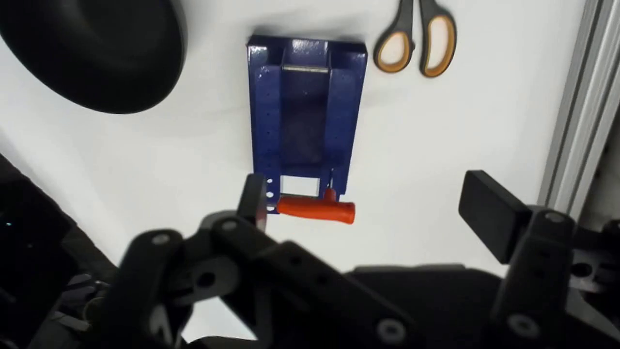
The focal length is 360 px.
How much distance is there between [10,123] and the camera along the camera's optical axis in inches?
18.40

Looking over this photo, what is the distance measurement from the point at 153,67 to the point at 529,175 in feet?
1.66

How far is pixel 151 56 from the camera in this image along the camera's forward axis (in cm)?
39.3

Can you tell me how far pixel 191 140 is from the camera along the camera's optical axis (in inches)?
18.47

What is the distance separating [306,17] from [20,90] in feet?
1.19

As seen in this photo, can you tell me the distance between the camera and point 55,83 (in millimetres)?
378

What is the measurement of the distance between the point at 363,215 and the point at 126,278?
1.578 ft

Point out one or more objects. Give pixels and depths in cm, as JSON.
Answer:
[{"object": "metal rail", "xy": [576, 97], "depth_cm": 42.8}]

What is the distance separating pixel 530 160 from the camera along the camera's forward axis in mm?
486

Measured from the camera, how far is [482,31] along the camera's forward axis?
400mm

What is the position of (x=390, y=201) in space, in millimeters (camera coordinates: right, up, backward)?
(118, -39, -535)

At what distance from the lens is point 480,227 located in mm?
145

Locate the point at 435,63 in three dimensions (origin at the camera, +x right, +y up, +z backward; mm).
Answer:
(143, 131, -412)

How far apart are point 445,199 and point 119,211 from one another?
1.646 ft

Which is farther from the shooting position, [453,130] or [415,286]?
[453,130]

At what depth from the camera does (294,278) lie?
0.08 metres

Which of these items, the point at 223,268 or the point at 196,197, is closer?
the point at 223,268

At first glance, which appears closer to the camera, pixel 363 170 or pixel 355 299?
pixel 355 299
